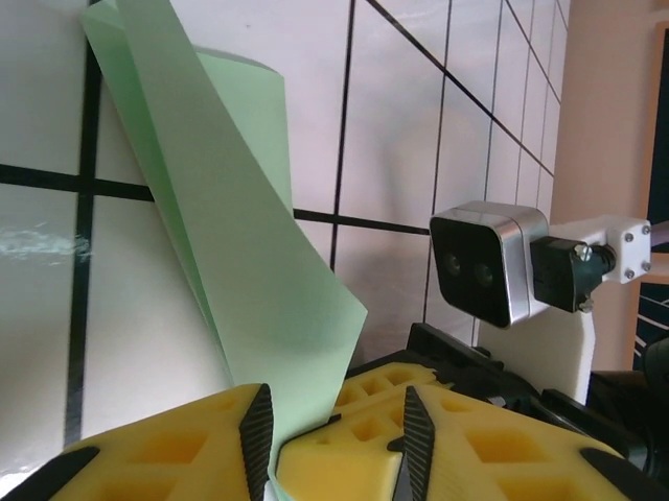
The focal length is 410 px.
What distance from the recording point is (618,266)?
0.141 m

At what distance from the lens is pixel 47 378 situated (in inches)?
3.73

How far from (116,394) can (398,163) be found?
0.545 feet

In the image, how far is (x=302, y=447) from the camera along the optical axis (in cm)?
13.2

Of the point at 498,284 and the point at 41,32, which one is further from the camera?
the point at 498,284

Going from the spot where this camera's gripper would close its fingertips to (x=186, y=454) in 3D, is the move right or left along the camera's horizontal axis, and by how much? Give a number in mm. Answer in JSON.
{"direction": "left", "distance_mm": 27}

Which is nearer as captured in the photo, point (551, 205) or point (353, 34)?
point (353, 34)

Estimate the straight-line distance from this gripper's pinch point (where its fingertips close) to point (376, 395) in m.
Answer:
0.064

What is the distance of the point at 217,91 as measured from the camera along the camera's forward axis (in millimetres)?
124

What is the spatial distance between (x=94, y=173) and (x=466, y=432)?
0.325 ft

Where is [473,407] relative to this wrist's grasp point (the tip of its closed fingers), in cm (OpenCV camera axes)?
(2.5, -0.5, -1.7)

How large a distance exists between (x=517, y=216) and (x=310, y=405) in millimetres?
96

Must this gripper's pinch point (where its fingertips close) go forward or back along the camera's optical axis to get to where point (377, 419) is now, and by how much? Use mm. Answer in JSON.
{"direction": "forward", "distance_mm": 45}

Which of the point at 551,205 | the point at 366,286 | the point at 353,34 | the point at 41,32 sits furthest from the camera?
the point at 551,205

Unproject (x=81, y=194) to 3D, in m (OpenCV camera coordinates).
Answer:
(-0.060, -0.014, 0.097)

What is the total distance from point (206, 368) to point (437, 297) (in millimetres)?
181

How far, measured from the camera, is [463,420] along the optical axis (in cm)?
7.3

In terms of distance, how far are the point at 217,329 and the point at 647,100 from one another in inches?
26.60

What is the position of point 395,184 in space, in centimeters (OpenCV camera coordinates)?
(3.3, -3.6, 21.6)

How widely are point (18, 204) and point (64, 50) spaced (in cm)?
3.6

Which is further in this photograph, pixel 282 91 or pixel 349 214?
pixel 349 214

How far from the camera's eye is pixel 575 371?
148 mm

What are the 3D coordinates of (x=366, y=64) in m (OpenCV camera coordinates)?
(0.015, -0.086, 0.187)

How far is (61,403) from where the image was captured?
0.097m

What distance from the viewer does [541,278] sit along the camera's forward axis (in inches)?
5.54

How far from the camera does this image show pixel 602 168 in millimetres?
581

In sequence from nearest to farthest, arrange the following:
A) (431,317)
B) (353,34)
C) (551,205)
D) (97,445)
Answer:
1. (97,445)
2. (353,34)
3. (431,317)
4. (551,205)
